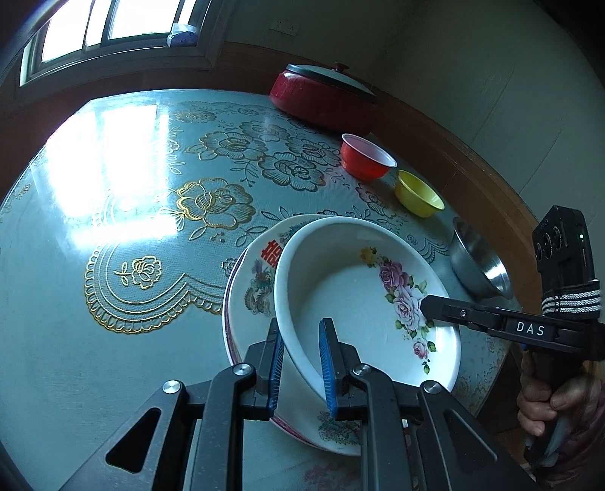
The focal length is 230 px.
The camera is separated from the spot at pixel [142, 391] by 11cm.
Relative to the camera, the spot at pixel [332, 155] sits at a depth of 45cm.
The spot at pixel [198, 417] sits 6cm from the camera.
The camera depth at the dragon plate at [253, 279] is 14cm.
The estimated depth of the spot at pixel [238, 308] from the camera is 12cm.
Between the spot at pixel [142, 391] and the dragon plate at [253, 279], the distance is 11cm.
Measured from the camera, the spot at pixel [259, 331] is 12cm away.
Seen from the camera, of the spot at pixel [261, 204] and the spot at pixel [289, 404] the further one is the spot at pixel [261, 204].
